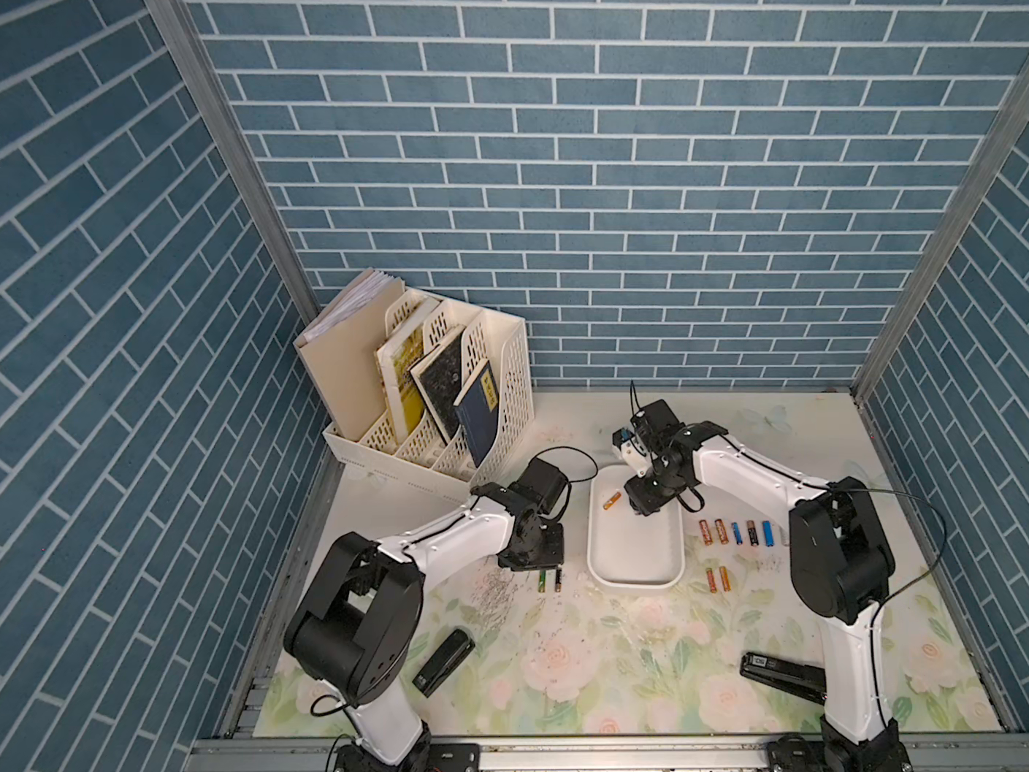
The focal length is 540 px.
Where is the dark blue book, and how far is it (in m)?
(477, 413), 0.996 m
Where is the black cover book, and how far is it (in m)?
(436, 378), 0.993 m
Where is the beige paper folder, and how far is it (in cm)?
(337, 348), 90.4 cm
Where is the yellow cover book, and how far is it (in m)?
(394, 358), 0.916 m
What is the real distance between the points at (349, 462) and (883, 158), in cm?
111.1
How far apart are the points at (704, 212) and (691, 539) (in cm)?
58.9
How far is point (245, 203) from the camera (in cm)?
89.5
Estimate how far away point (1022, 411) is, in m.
0.819
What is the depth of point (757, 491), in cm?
62.5
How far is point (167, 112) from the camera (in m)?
0.733
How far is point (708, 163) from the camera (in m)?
0.882
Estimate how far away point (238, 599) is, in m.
0.875
